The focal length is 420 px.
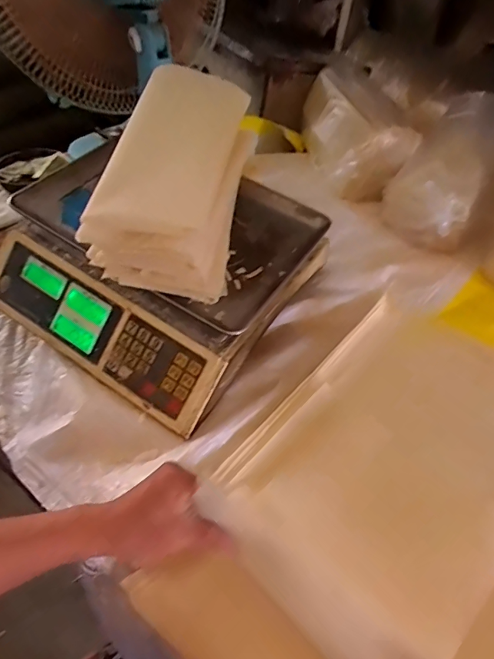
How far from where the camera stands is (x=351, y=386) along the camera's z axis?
503 millimetres

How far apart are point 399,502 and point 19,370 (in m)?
0.488

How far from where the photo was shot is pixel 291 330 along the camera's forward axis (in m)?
0.564

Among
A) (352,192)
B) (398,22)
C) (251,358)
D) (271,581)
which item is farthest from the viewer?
(398,22)

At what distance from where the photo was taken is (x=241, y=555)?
1.170 feet

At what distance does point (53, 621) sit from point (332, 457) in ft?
2.201

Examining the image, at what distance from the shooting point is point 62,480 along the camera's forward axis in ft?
1.419

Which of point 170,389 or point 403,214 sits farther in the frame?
point 403,214

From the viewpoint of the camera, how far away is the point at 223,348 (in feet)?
1.493

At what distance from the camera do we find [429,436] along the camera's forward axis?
1.499 ft

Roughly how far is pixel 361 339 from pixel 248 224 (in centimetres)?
21.1

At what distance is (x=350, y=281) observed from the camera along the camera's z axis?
616mm

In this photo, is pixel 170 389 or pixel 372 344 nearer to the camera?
pixel 170 389

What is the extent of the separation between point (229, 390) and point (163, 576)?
20.0cm

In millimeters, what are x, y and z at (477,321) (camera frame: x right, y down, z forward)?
(325, -11, 583)

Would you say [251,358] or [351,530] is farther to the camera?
[251,358]

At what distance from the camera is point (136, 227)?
0.408 m

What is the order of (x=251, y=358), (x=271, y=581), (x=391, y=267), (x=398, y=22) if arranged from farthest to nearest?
(x=398, y=22) > (x=391, y=267) > (x=251, y=358) > (x=271, y=581)

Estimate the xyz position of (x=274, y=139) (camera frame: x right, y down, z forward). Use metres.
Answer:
(0.054, -0.374, 0.829)

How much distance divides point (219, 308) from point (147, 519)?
0.220m

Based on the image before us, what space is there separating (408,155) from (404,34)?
2.606ft

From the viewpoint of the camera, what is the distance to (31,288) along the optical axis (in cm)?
52.7

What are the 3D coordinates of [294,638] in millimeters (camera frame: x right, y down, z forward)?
(39, 252, 336)
